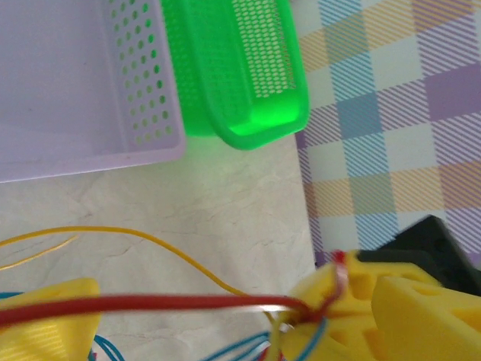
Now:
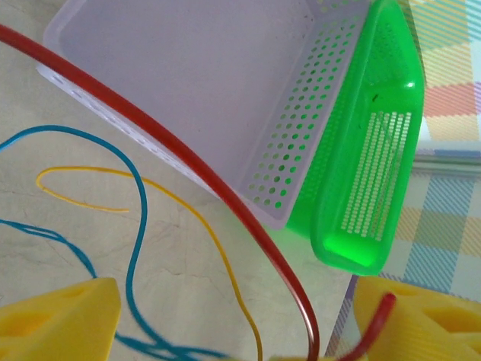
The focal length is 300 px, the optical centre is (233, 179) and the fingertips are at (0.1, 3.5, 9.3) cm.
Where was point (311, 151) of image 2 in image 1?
[164, 51]
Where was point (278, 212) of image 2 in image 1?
[173, 138]
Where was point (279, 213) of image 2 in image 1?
[174, 138]
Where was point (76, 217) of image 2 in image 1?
out of view
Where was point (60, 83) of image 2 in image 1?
out of view
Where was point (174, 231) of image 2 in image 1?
[90, 220]
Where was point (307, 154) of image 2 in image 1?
[162, 57]
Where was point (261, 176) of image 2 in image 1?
[137, 109]
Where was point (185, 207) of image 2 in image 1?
[82, 192]
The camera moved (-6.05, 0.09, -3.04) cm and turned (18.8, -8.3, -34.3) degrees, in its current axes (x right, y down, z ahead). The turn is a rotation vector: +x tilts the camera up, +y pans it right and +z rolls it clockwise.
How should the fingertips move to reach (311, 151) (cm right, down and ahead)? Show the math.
Same point in image 1: (164, 51)
Lens distortion: small
With the camera's turn undone = (164, 51) rotated by (-18.8, 8.3, 34.3) degrees = (259, 149)
Parallax in x = 259 - 311 = -52 px
Pixels from centre = 259 - 233 = 26 px
Depth = (focal length * move right - pixels from centre * move ahead) / parallax = (300 * (-6.05) - 26 * (-3.04)) / (-52) = (-1815 - (-79.04)) / (-52) = -1735.96 / (-52) = 33.4 cm
Right of the camera = (x - centre x) * depth / focal length = (311 - 233) * 33.4 / 300 = 8.7 cm
Down from the camera = (y - centre y) * depth / focal length = (151 - 179) * 33.4 / 300 = -3.1 cm
Offset = (right, down, depth) - fingertips = (8.7, -3.1, 33.4) - (0.1, 3.5, 9.3) = (8.6, -6.6, 24.1) cm
Would the fingertips close on that exact spot? no
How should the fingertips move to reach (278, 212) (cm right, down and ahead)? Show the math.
Same point in image 1: (173, 138)
Lens distortion: small
With the camera's turn undone = (173, 138) rotated by (-18.8, 8.3, 34.3) degrees = (219, 218)
Parallax in x = 219 - 278 = -59 px
Pixels from centre = 219 - 233 = -14 px
Depth = (focal length * move right - pixels from centre * move ahead) / parallax = (300 * (-6.05) - (-14) * (-3.04)) / (-59) = (-1815 - 42.56) / (-59) = -1857.56 / (-59) = 31.5 cm
Right of the camera = (x - centre x) * depth / focal length = (278 - 233) * 31.5 / 300 = 4.7 cm
Down from the camera = (y - centre y) * depth / focal length = (212 - 179) * 31.5 / 300 = 3.5 cm
Offset = (right, down, depth) - fingertips = (4.7, 3.5, 31.5) - (0.1, 3.5, 9.3) = (4.6, 0.0, 22.2) cm
Would the fingertips close on that exact spot? no
